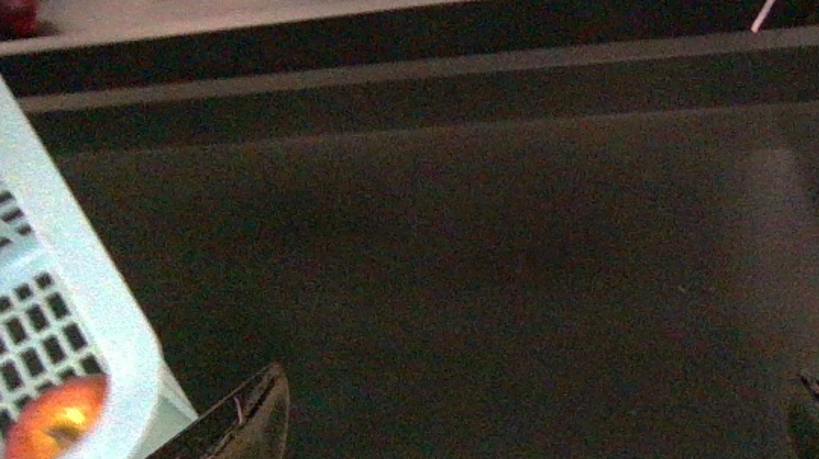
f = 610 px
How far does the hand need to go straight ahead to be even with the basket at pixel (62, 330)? Still 23.4 cm.
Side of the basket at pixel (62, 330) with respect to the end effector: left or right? Left, I think.
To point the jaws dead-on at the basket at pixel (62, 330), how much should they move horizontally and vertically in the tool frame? It's 28.2 cm left and 16.6 cm down.
